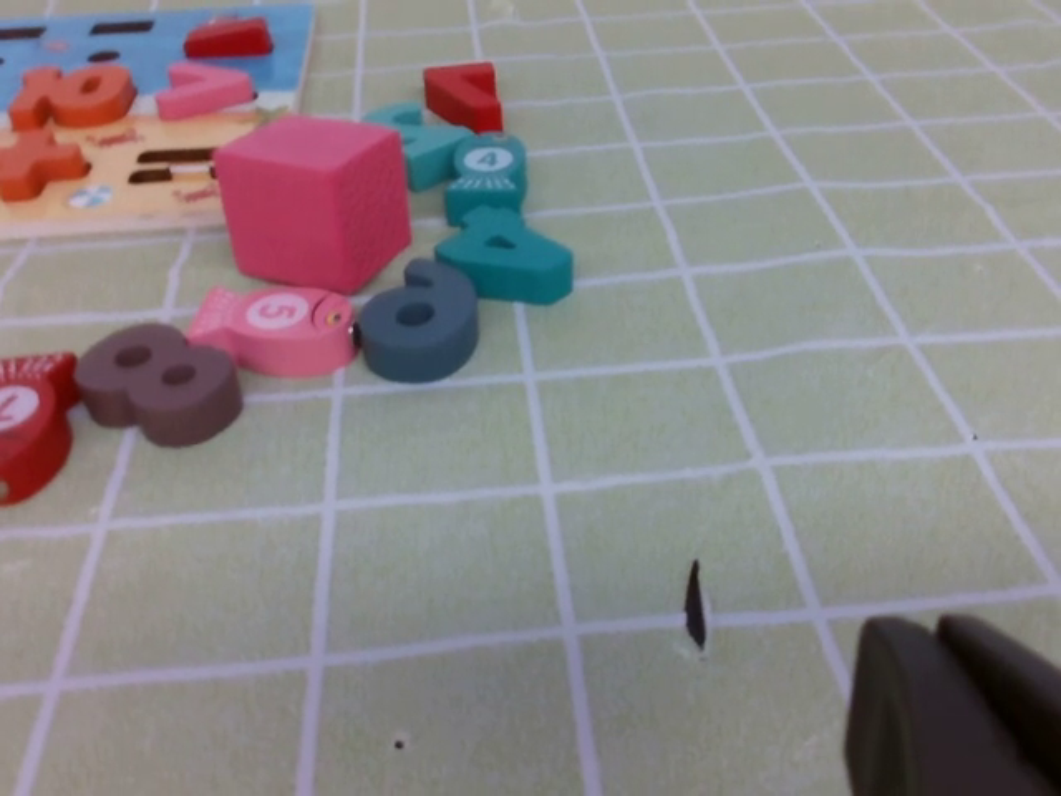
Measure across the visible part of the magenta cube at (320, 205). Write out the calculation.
Physical size ≈ 5.3 cm
Endpoints: (225, 213), (408, 198)
Size in pixels = √((408 − 225)² + (213 − 198)²) = 184 px
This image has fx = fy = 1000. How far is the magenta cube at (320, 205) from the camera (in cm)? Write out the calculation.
Depth = focal length × physical size / size in pixels = 1000 × 5.3 / 184 = 28.8 cm
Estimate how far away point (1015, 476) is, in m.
0.235
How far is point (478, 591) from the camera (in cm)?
21.2
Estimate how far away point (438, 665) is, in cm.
19.8
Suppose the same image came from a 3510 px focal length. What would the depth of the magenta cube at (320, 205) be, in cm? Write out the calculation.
Depth = focal length × physical size / size in pixels = 3510 × 5.3 / 184 = 101.1 cm
